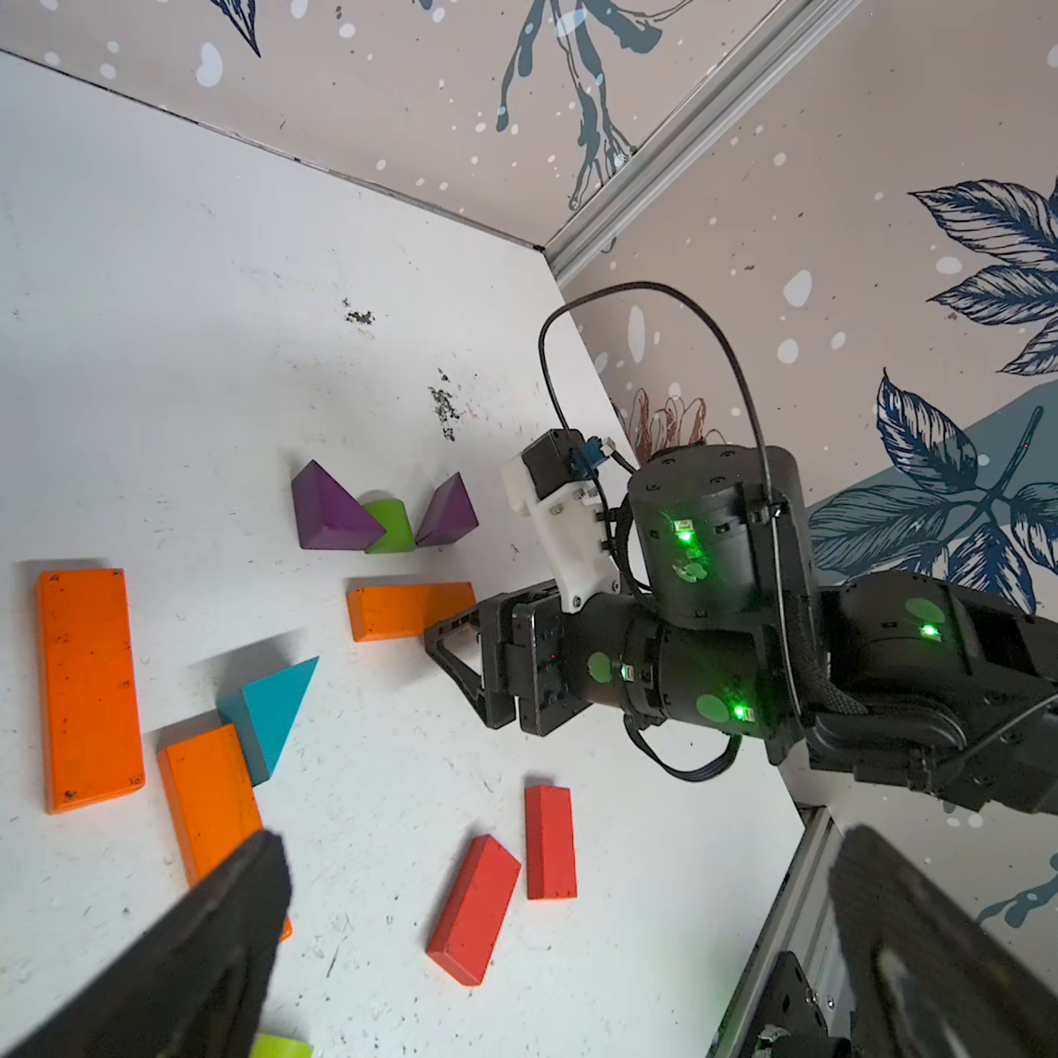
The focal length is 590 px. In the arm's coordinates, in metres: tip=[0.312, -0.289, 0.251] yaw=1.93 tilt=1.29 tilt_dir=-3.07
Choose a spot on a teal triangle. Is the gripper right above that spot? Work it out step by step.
Teal triangle: at (259, 711)
Where the gripper would land: (115, 968)
Gap right in the picture ≈ 0.013 m
Gap up in the picture ≈ 0.088 m
Picture right, in the arm's axes = (cos(yaw), sin(yaw)) = (cos(1.93), sin(1.93)) = (-0.352, 0.936)
Picture up, in the arm's axes = (-sin(yaw), cos(yaw)) = (-0.936, -0.352)
Move = gap right · picture right + gap up · picture up = 0.013 · (-0.352, 0.936) + 0.088 · (-0.936, -0.352) = (-0.087, -0.019) m
New position = tip + move = (0.312, -0.289) + (-0.087, -0.019) = (0.225, -0.308) m
Distance to move = √((-0.087)² + (-0.019)²) = 0.089 m
Lined up (within 0.02 m)? 0.089 ≥ 0.02, so no
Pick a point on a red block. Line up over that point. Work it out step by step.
Red block: at (465, 935)
Where the gripper would land: (115, 968)
Gap right in the picture ≈ 0.152 m
Gap up in the picture ≈ 0.021 m
Picture right, in the arm's axes = (cos(yaw), sin(yaw)) = (cos(1.93), sin(1.93)) = (-0.352, 0.936)
Picture up, in the arm's axes = (-sin(yaw), cos(yaw)) = (-0.936, -0.352)
Move = gap right · picture right + gap up · picture up = 0.152 · (-0.352, 0.936) + 0.021 · (-0.936, -0.352) = (-0.073, 0.135) m
New position = tip + move = (0.312, -0.289) + (-0.073, 0.135) = (0.239, -0.154) m
Distance to move = √((-0.073)² + 0.135²) = 0.153 m
Lined up to begin with (within 0.02 m)? 0.153 ≥ 0.02, so no
